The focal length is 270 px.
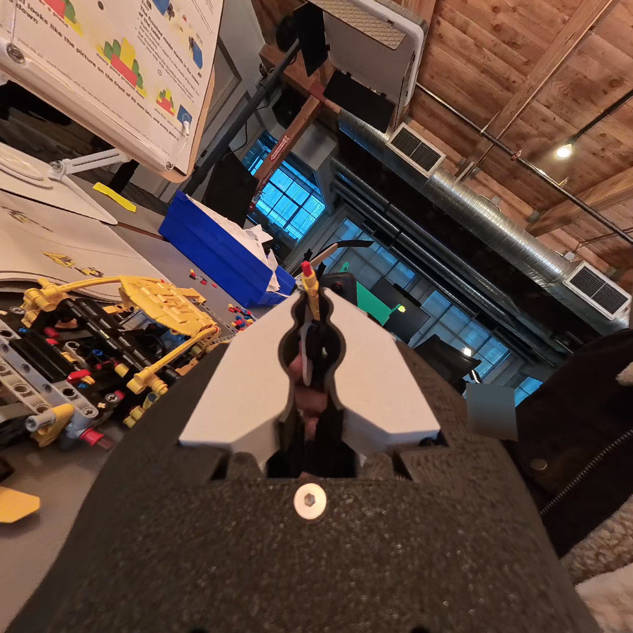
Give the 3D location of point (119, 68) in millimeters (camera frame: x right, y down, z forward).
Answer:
(-246, -310, 332)

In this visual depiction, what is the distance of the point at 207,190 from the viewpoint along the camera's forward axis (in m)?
1.28

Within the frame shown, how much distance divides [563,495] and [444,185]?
151.61 inches

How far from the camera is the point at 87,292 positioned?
240mm

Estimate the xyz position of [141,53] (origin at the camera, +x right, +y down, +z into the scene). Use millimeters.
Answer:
(-231, -348, 352)

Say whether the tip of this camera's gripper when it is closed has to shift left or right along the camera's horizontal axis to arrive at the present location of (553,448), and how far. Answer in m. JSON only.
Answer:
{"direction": "right", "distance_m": 0.198}

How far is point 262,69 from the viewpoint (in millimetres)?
4540

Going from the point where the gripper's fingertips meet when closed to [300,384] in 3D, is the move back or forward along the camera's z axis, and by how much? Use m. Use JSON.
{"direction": "forward", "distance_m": 0.088}

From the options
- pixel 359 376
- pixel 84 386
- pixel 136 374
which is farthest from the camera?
pixel 136 374

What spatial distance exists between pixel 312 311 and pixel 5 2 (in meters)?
0.39

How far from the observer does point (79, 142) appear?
290.6cm

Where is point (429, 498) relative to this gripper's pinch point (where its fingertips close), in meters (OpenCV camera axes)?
(0.021, 0.049, -0.102)

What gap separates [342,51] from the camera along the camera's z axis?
0.71m

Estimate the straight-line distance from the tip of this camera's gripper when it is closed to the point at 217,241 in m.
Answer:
0.48

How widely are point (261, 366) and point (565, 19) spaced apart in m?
3.44

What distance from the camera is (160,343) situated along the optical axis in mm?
197

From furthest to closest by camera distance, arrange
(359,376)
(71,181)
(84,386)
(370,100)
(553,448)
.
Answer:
(370,100) > (71,181) > (553,448) > (84,386) > (359,376)

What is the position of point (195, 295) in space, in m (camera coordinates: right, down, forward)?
(-0.143, -0.024, 0.314)

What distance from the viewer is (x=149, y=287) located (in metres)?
0.21

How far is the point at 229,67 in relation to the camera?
407.7 centimetres

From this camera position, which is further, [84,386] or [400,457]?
[84,386]

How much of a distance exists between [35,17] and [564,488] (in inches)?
24.12

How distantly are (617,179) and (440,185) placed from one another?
61.87 inches

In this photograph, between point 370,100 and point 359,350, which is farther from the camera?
point 370,100

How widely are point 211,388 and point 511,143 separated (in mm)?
4240

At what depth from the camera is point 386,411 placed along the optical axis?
71mm

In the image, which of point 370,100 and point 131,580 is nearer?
point 131,580
